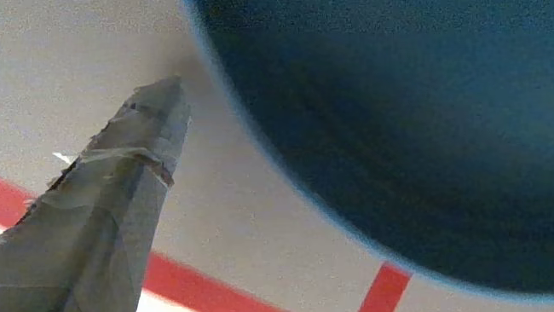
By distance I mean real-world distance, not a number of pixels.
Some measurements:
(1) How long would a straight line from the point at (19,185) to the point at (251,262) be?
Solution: 2.2 in
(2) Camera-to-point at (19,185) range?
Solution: 5.1 in
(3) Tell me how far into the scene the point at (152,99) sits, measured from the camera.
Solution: 4.5 in
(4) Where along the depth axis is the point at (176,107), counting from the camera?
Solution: 4.6 in
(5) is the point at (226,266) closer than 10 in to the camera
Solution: yes
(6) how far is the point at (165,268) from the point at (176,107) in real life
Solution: 1.7 in
